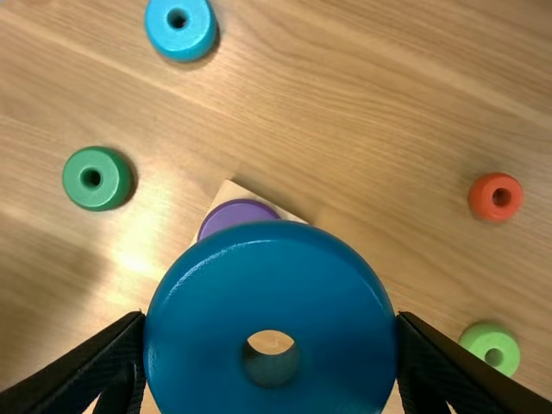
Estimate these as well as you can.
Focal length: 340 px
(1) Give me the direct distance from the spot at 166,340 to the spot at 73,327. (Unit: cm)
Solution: 29.7 centimeters
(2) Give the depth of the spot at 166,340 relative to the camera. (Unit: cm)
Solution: 8.4 centimeters
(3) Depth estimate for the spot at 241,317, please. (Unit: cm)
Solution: 8.1 centimeters
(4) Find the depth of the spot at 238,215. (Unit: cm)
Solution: 27.3 centimeters
